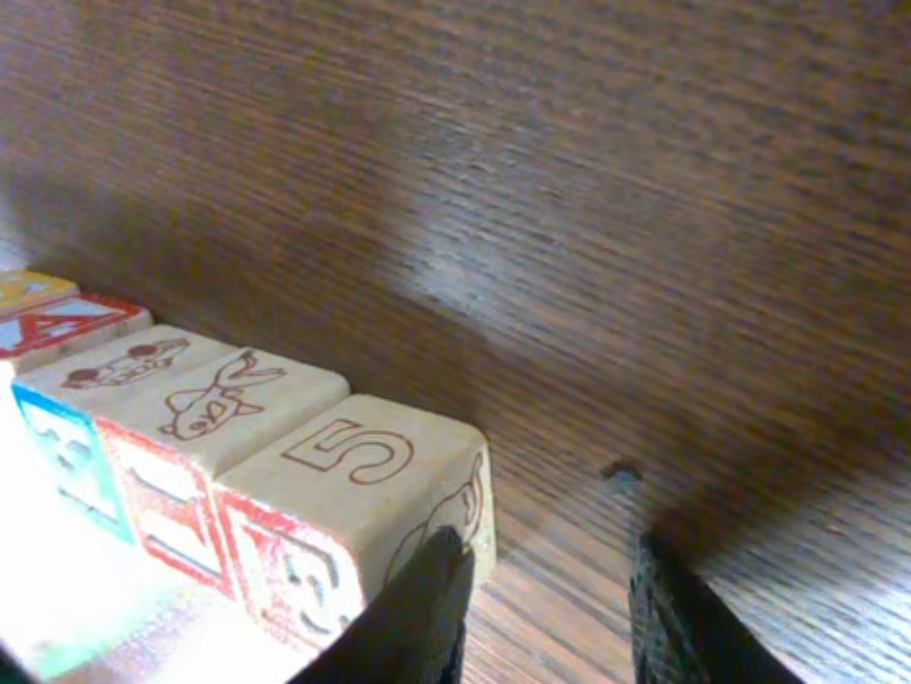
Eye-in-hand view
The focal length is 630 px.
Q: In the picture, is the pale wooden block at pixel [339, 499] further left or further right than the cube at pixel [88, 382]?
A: right
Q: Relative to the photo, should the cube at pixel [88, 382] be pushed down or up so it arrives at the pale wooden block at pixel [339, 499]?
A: down
